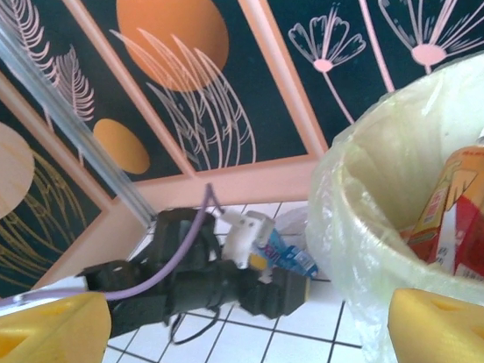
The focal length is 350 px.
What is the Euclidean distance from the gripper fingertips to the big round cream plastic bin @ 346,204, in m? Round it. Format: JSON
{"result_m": 0.17}
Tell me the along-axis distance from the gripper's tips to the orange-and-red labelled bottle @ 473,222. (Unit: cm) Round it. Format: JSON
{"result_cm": 15}
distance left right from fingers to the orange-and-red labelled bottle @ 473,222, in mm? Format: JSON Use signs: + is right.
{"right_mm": 172}
